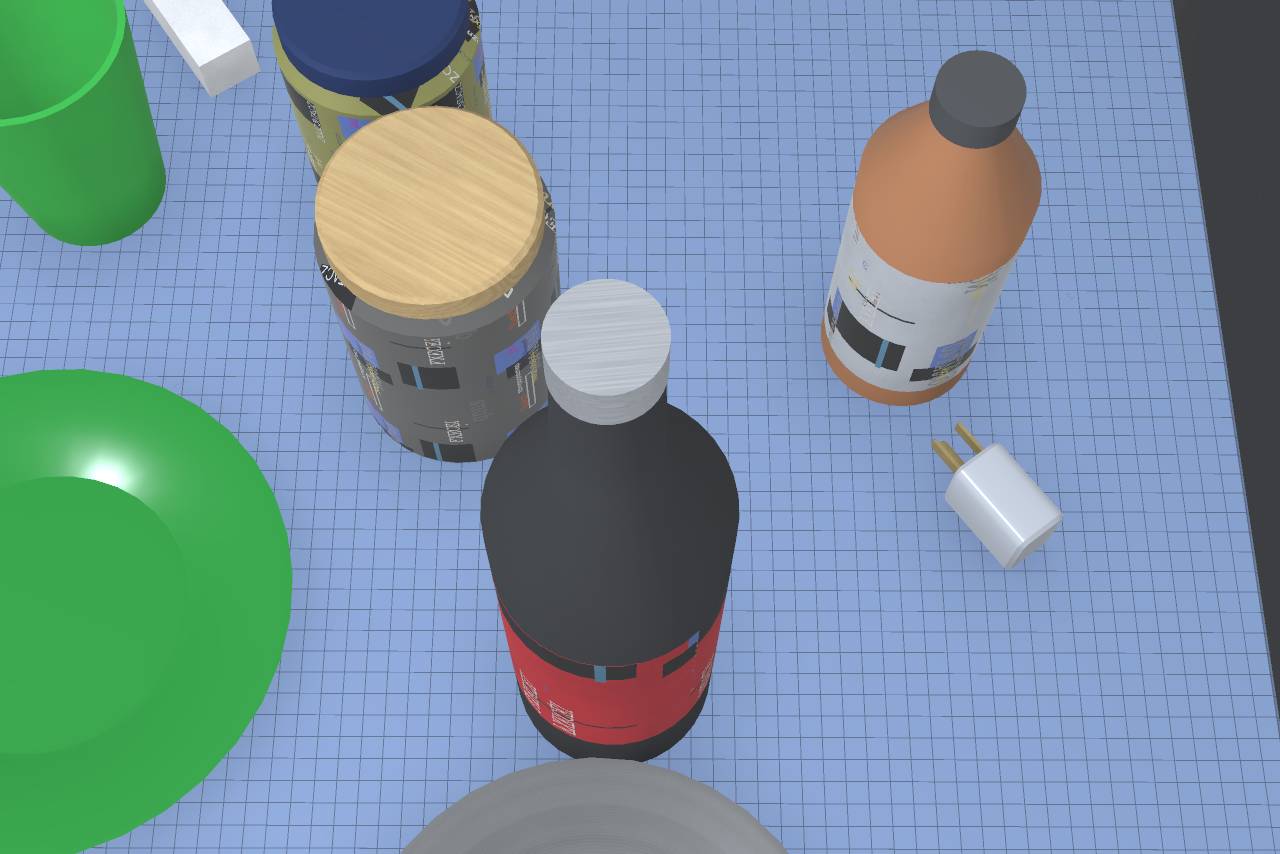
The scene depth at the charger at <998, 500> is 66 cm.
Of the bottle at <932, 234> and point <246, 46>, the one sitting further away is point <246, 46>.
The z-distance from the camera to the jar at <440, 276> is 57 cm.
In camera coordinates, point <27, 683> has a depth of 66 cm.
